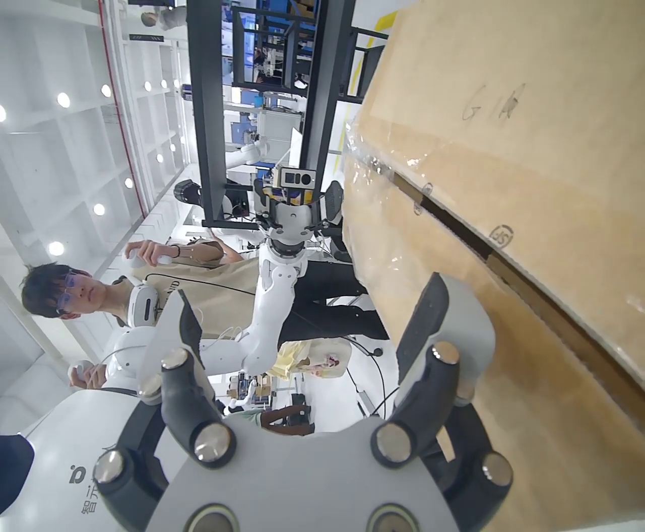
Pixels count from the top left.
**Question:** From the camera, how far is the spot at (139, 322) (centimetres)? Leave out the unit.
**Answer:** 83.7

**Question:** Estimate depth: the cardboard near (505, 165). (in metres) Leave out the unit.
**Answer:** 0.106

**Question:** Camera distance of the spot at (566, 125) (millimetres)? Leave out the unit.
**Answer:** 84

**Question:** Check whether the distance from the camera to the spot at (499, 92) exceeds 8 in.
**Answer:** no

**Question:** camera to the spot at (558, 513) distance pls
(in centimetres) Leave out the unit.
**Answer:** 8.2

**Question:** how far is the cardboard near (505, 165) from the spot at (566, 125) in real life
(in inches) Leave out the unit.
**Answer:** 1.0

